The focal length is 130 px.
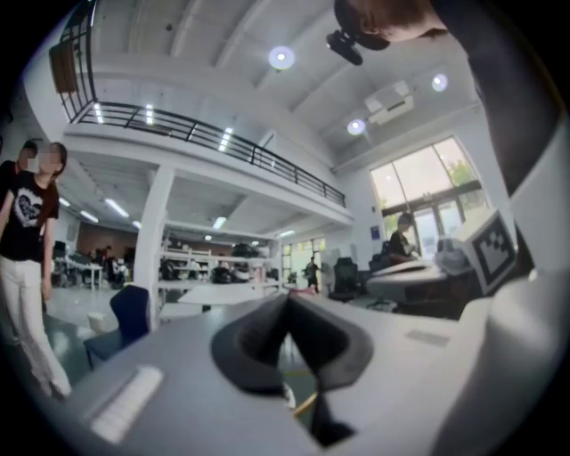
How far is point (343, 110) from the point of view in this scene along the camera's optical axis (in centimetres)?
341.2

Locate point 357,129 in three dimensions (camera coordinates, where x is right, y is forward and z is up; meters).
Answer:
(2.183, 3.215, 3.050)

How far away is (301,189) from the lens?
109.97 inches

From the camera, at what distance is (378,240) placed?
364.2cm

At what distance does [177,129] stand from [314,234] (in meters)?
5.507

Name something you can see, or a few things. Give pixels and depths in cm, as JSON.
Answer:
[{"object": "table", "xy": [218, 293], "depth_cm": 121.2}]

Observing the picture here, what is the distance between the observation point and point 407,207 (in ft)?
10.596

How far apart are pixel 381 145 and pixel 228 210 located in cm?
525.9

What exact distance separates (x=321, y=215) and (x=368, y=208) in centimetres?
207.4

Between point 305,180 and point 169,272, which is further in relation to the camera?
point 305,180

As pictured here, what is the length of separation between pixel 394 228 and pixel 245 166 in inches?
172.17

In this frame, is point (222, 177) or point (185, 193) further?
point (185, 193)

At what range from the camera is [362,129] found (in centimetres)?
316.6

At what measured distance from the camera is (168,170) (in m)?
1.331

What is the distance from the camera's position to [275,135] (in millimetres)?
3373

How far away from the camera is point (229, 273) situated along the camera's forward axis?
6.360 ft

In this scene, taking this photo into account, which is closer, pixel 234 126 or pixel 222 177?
pixel 222 177

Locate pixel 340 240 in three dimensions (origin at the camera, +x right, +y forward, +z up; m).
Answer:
(2.037, 4.738, -0.380)
